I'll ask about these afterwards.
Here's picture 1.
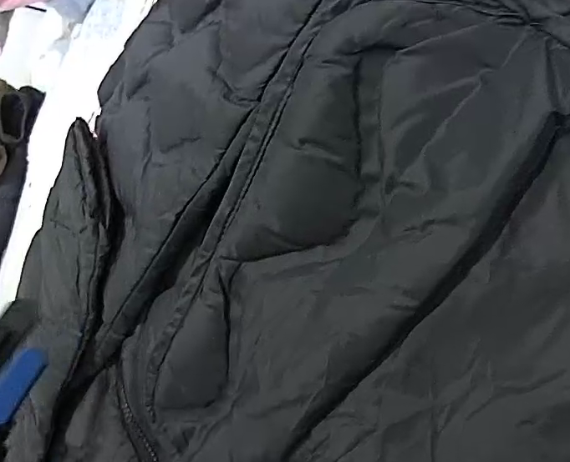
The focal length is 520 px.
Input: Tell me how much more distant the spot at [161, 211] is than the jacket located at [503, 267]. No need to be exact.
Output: 13 cm.
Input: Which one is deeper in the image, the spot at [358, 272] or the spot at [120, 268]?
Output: The spot at [120, 268].
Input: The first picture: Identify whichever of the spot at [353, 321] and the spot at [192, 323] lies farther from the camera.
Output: The spot at [192, 323].
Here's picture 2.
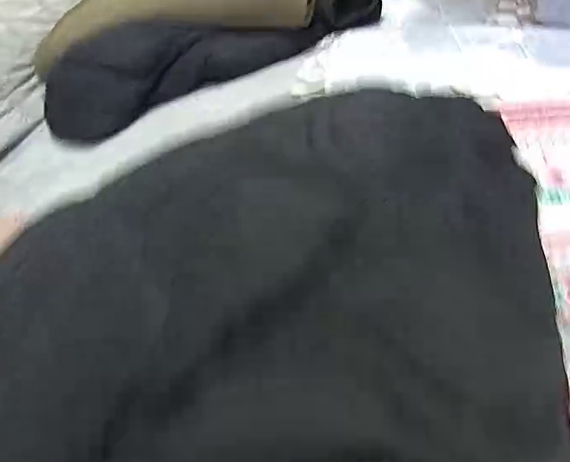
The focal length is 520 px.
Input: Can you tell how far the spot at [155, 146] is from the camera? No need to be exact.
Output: 69 cm.
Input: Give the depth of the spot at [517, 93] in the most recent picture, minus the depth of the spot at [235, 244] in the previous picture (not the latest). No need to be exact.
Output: 29 cm.
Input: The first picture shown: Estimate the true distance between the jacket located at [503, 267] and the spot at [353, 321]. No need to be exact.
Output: 5 cm.
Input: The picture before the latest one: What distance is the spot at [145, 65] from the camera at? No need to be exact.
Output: 30 cm.
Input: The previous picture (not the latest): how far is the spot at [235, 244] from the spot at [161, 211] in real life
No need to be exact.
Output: 8 cm.
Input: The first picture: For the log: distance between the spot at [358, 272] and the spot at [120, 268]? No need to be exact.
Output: 18 cm.
